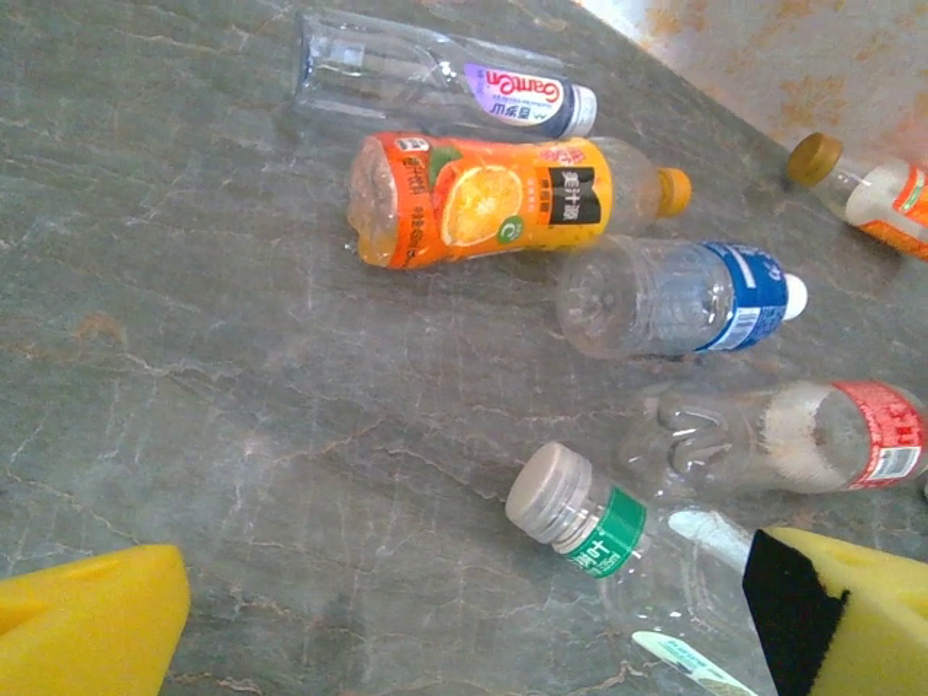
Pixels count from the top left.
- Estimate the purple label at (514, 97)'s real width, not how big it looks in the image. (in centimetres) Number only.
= 2.7
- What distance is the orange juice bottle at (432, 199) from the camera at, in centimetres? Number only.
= 25.1
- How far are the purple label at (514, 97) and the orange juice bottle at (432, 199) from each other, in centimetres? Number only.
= 10.8
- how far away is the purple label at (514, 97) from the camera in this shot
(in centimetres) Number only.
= 31.7
